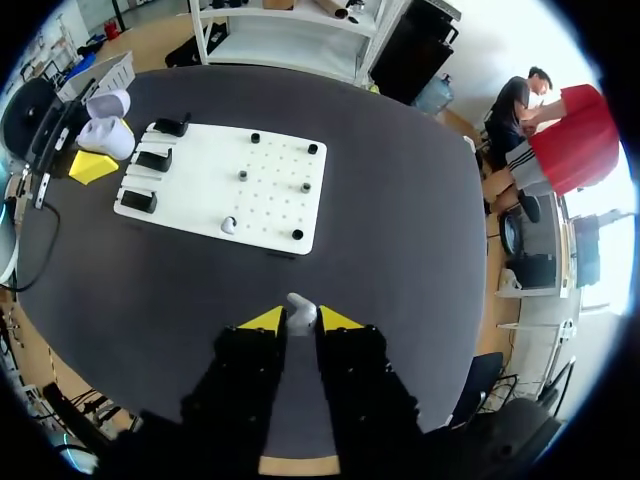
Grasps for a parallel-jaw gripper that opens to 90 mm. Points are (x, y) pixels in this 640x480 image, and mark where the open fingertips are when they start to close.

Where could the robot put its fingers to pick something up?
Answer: [[153, 178], [164, 151]]

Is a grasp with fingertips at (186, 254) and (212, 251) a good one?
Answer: No

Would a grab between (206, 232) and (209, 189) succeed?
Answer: No

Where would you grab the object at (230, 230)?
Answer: [[217, 230], [245, 229]]

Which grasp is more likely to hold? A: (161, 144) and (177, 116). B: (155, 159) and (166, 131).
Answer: A

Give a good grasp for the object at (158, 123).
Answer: [[169, 141], [180, 119]]

